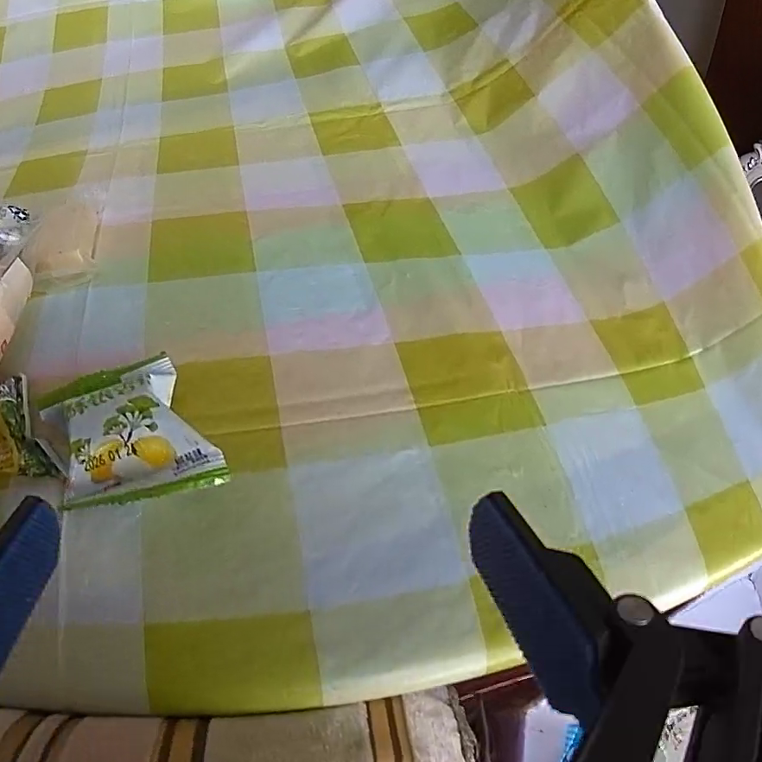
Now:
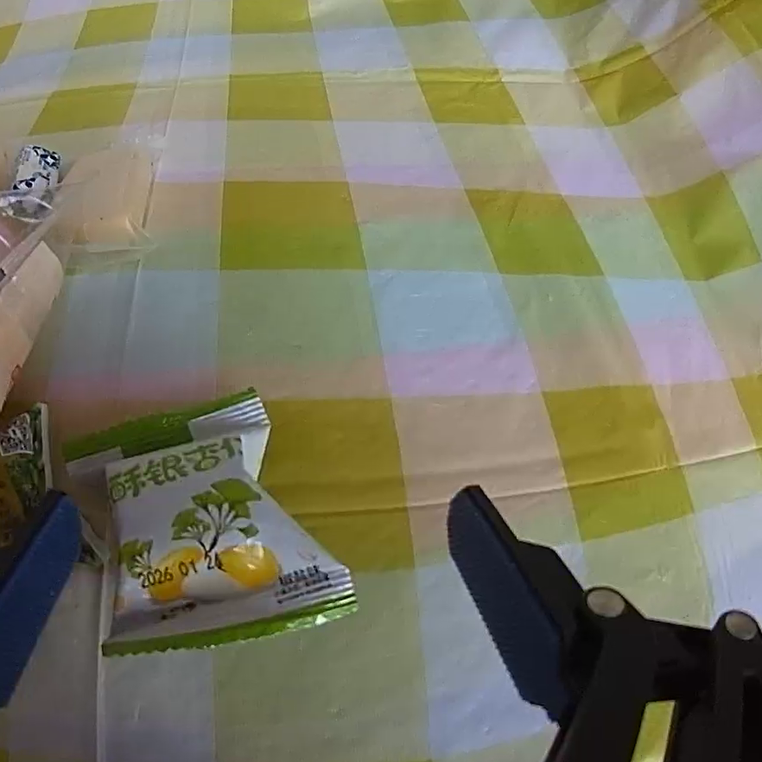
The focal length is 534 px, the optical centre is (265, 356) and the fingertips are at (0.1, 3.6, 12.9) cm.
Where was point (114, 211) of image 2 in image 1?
[69, 247]
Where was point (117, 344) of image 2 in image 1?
[75, 335]
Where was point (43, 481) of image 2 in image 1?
[24, 424]
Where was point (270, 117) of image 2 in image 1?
[190, 167]
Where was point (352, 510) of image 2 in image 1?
[240, 430]
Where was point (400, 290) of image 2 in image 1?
[281, 283]
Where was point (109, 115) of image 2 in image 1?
[65, 178]
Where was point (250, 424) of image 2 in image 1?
[161, 372]
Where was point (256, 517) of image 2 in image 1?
[157, 417]
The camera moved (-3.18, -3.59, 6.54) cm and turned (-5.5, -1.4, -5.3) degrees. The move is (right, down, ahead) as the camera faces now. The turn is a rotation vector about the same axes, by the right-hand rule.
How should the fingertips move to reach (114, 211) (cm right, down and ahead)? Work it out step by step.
In image 1: (69, 247)
Lens distortion: too large to triangulate
Depth: about 19.0 cm
Right of the camera: about -5.7 cm
Down from the camera: about -5.5 cm
Offset = (right, down, depth) - fingertips = (-5.7, -5.5, 19.0) - (0.1, 3.6, 12.9) = (-5.8, -9.1, 6.1) cm
If I closed now, would that point be between the fingertips? no
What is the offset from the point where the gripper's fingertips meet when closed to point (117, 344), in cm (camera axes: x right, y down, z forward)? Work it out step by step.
In image 1: (75, 335)
Lens distortion: small
Without the rotation = (75, 335) rotated by (5.5, 1.4, 5.3) degrees = (93, 267)
Shift in y = 267 - 344 = -77 px
Pixels from centre = 267 - 356 = -89 px
Depth = (focal length * move down - pixels from centre * move ahead) / shift = (534 * (-3.59) - (-89) * 6.54) / (-77) = (-1917.06 - (-582.06)) / (-77) = -1335 / (-77) = 17.3 cm
Right of the camera: about -5.0 cm
Down from the camera: about -0.4 cm
Offset = (right, down, depth) - fingertips = (-5.0, -0.4, 17.3) - (0.1, 3.6, 12.9) = (-5.1, -4.0, 4.4) cm
If I closed now, would that point be between the fingertips? no
